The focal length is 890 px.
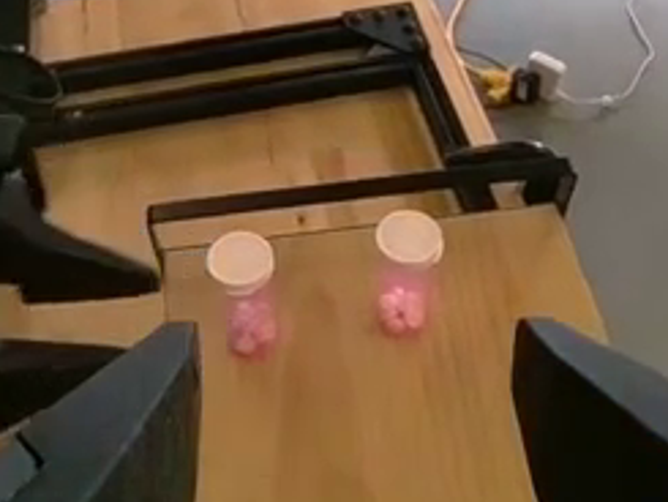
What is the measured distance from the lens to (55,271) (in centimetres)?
34.5

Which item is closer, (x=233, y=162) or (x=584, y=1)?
(x=233, y=162)

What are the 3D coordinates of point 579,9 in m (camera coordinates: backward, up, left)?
(-2.119, 0.579, -0.584)

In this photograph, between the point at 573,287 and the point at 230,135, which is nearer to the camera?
the point at 573,287

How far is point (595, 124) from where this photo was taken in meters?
1.898

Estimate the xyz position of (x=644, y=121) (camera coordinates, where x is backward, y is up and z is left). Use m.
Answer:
(-1.896, 0.276, -0.654)

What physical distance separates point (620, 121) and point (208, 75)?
4.532ft

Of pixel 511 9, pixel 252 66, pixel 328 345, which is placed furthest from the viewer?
pixel 511 9

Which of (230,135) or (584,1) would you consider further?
(584,1)

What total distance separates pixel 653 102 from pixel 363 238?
1.677 m

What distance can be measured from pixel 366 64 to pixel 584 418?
64.2 centimetres

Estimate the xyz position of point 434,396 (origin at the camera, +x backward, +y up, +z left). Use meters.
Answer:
(-0.381, -0.061, -0.042)

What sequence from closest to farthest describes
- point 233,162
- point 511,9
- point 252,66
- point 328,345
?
point 328,345
point 233,162
point 252,66
point 511,9

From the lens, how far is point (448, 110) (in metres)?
0.676

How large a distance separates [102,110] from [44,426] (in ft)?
2.096

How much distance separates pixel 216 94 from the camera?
0.695m

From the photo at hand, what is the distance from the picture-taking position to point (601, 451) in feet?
0.281

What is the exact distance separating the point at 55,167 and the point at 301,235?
1.009ft

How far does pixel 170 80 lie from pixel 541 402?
2.139 ft

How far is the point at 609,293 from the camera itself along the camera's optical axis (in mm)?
1641

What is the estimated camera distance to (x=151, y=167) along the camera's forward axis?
0.663 metres

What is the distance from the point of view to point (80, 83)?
702 mm

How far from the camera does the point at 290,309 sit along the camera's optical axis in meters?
0.408
